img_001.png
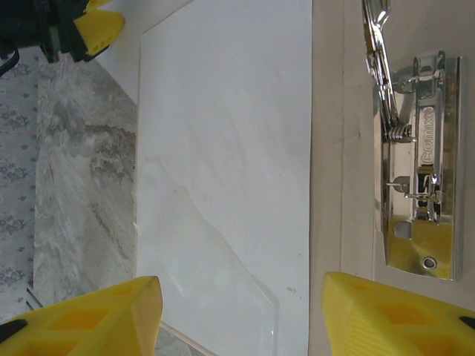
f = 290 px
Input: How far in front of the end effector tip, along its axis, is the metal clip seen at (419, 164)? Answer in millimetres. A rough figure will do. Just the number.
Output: 53
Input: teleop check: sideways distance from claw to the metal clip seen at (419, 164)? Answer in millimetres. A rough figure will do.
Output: right by 82
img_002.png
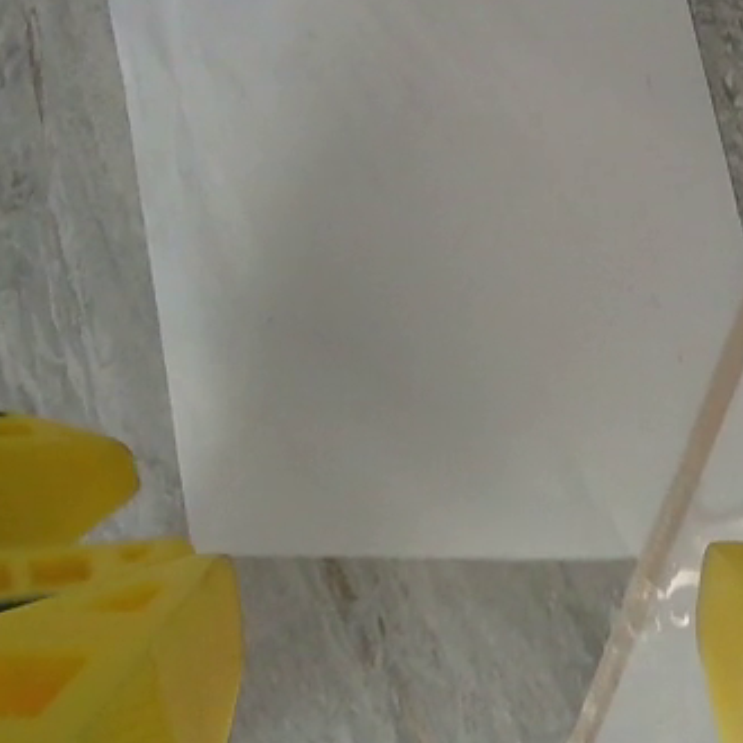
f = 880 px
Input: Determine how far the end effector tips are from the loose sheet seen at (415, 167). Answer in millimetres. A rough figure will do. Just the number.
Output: 127
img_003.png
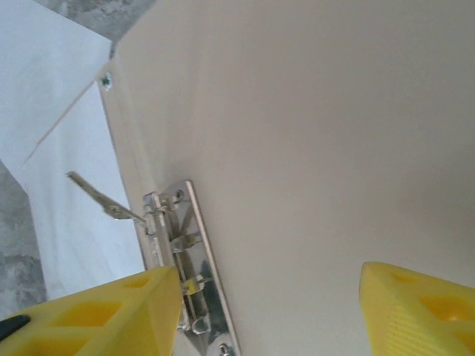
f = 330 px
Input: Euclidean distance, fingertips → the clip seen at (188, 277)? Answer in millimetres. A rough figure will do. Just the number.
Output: 110
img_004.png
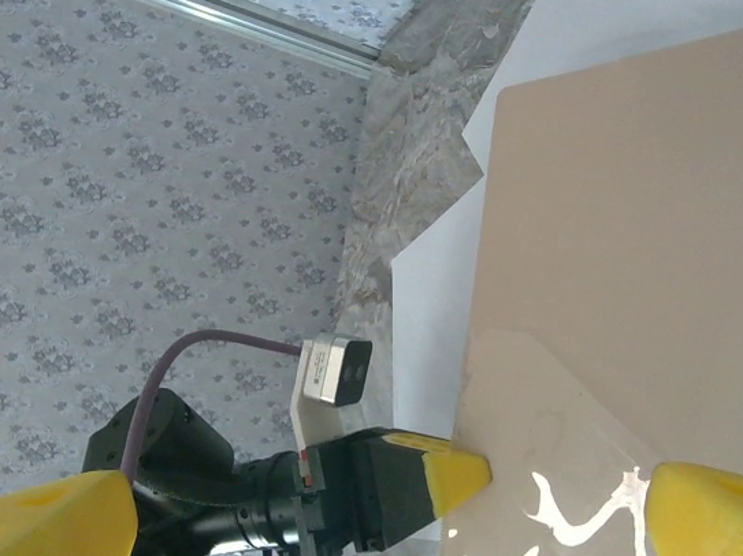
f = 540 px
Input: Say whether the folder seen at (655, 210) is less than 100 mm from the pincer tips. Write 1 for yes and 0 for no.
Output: 0
